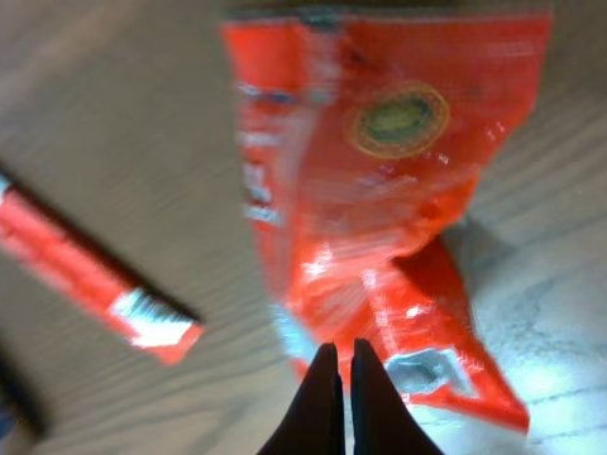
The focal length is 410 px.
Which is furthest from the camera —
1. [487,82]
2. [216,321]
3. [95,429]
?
[95,429]

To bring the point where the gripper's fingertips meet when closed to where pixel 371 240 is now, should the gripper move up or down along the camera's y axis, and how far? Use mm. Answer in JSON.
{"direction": "up", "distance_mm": 30}

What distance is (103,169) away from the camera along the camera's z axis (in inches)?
8.04

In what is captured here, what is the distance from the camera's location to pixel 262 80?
0.511 feet

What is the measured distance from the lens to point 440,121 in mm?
114

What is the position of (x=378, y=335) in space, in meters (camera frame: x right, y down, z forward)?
(0.026, 0.037, 0.139)

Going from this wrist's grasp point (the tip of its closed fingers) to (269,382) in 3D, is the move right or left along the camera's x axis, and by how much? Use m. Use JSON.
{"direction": "left", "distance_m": 0.024}

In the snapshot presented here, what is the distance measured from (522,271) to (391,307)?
0.219ft

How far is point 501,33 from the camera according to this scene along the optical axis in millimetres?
109

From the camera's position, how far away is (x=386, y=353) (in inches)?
5.46

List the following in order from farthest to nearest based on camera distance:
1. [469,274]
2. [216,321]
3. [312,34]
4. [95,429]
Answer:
[95,429]
[216,321]
[469,274]
[312,34]

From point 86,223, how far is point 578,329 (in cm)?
23.5

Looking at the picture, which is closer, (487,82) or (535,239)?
(487,82)

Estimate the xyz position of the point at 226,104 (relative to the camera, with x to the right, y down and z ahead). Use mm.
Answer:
(-32, -53, 178)

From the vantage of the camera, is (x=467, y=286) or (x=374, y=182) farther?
(x=467, y=286)

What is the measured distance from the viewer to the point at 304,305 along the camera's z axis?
5.72 inches

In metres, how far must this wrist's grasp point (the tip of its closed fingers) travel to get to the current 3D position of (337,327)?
0.049

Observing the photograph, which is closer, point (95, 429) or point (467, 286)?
point (467, 286)

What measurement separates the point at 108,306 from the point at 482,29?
0.655 feet

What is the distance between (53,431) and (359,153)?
274mm

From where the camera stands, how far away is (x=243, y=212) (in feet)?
0.625

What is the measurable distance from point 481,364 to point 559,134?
3.51 inches

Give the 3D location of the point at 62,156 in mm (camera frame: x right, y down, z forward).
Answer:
(-117, -35, 209)

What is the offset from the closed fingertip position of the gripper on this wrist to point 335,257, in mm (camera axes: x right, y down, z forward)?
(3, -25, 38)

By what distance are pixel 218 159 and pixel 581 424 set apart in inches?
7.92

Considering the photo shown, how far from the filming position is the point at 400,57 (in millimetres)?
121

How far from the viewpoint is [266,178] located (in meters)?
0.148
